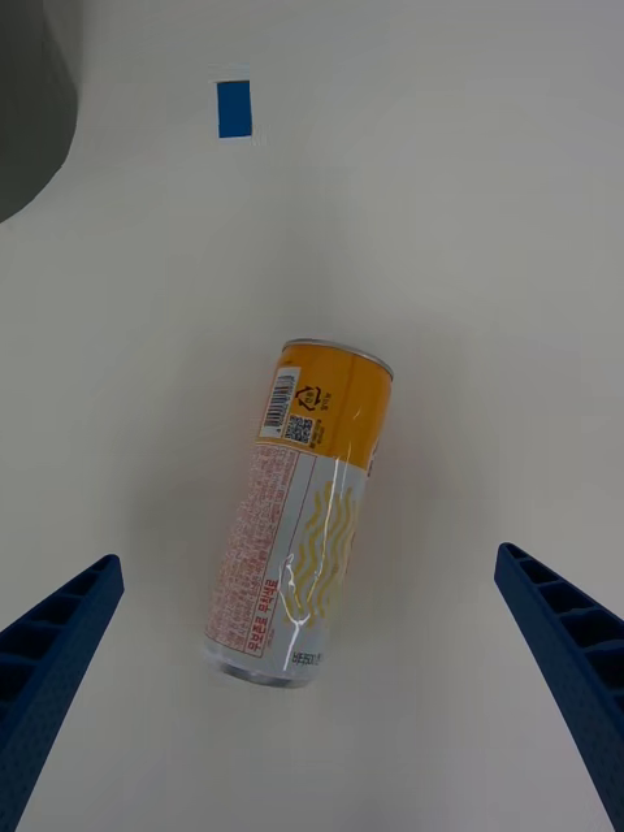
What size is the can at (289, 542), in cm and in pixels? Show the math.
Actual size ≈ 13.1 cm
Edges: (252, 680), (344, 347)
Size in pixels = √((344 − 252)² + (680 − 347)²) = 345 px
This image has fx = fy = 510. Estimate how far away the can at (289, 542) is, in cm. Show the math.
Depth = focal length × actual size / size in pixels = 510 × 13.1 / 345 = 19.4 cm
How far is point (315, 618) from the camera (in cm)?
19.3
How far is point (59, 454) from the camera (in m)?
0.25
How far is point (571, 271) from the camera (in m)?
0.27
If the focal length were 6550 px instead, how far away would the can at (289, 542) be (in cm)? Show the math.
Depth = focal length × actual size / size in pixels = 6550 × 13.1 / 345 = 248.7 cm
